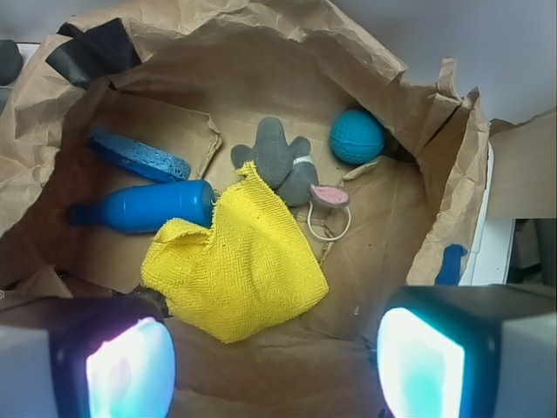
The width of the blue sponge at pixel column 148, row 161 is twenty millimetres.
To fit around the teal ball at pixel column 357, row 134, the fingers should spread thirty-seven millimetres.
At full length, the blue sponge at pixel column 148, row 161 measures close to seventy-five millimetres.
